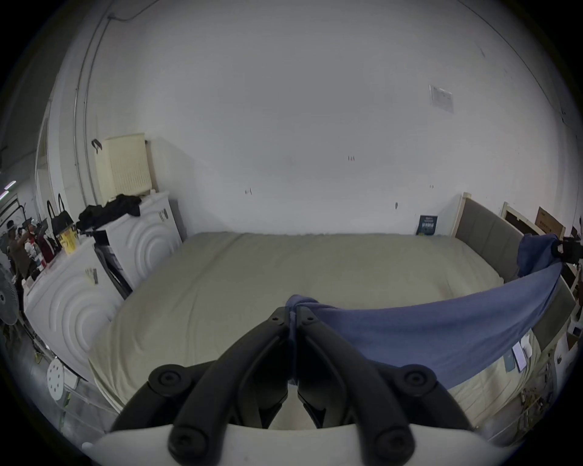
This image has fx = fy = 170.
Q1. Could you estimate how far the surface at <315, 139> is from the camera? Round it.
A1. 91 centimetres.

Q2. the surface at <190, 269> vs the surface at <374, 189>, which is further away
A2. The surface at <374, 189>.

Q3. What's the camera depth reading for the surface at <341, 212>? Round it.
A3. 110 centimetres.

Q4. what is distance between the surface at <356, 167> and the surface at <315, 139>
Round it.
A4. 29 centimetres.

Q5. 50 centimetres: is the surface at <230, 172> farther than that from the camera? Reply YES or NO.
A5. YES.

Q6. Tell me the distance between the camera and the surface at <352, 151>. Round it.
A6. 91 centimetres.

